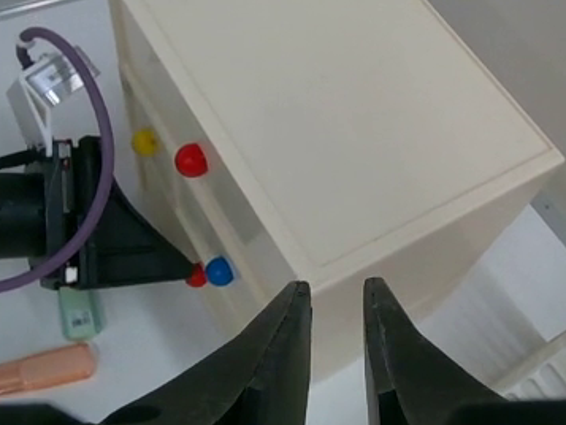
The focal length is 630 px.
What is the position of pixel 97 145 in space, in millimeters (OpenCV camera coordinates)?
(-118, -43, 420)

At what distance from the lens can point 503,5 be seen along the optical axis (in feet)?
1.873

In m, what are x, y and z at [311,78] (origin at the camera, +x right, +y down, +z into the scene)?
(0.016, -0.073, 0.342)

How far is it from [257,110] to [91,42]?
0.386m

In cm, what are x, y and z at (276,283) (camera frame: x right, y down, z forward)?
(-0.2, 3.6, 32.0)

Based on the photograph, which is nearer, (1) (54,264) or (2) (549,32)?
(1) (54,264)

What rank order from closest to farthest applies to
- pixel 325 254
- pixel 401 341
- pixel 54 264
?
1. pixel 401 341
2. pixel 325 254
3. pixel 54 264

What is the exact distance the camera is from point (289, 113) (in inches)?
12.92

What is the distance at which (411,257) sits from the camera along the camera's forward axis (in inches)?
12.51

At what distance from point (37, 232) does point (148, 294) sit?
0.133 m

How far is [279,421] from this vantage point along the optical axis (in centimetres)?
8.9

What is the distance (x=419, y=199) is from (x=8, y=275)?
0.357 metres

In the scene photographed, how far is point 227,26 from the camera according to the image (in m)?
0.355

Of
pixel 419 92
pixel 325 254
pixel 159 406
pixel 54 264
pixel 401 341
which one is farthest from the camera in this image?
pixel 54 264

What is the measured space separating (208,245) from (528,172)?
0.216 m

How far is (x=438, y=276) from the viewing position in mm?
401

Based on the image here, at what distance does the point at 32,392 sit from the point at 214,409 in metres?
0.449

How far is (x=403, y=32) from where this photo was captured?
0.366 meters

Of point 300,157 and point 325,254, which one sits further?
point 300,157

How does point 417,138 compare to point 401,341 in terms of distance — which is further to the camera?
point 417,138

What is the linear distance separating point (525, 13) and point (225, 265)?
1.201 ft

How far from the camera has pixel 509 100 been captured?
0.348 meters

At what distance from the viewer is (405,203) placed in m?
0.307
